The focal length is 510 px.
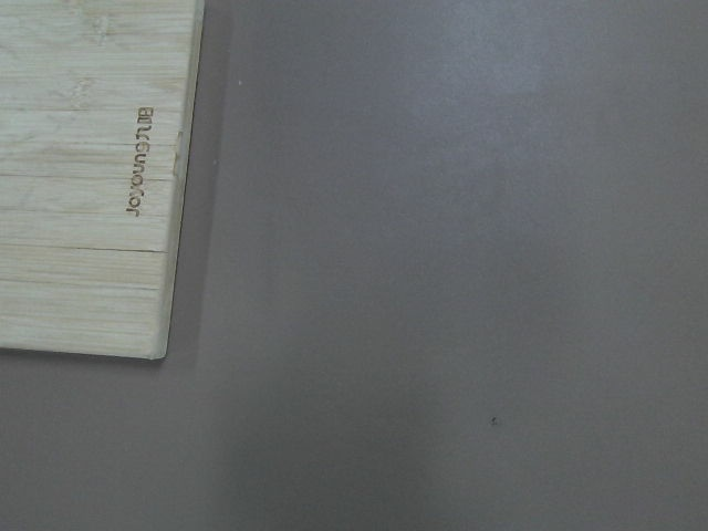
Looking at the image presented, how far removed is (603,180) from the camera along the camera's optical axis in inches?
11.93

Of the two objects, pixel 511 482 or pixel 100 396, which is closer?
pixel 511 482

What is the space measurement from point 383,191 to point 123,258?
0.542ft

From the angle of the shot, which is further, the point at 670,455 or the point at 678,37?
the point at 678,37

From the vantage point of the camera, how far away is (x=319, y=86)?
0.332 meters

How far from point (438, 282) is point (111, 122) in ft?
0.759

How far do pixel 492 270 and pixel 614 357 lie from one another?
83 millimetres

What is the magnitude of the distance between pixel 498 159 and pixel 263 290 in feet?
0.542

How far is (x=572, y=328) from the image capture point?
0.295 metres

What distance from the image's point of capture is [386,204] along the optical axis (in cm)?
31.7

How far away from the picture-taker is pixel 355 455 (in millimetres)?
299

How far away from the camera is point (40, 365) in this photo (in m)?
0.329

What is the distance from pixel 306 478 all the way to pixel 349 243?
0.142 meters

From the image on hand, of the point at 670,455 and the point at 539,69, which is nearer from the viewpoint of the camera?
the point at 670,455

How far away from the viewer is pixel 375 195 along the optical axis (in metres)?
0.318

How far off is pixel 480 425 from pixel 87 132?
11.95 inches

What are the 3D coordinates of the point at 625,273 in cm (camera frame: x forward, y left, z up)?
(29.5, -15.6, -0.6)

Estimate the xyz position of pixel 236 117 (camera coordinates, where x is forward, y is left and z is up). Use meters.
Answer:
(0.336, 0.078, 0.096)

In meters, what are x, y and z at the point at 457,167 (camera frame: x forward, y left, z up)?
(0.314, -0.063, 0.059)

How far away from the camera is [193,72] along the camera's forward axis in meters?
0.334

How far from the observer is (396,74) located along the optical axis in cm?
32.7
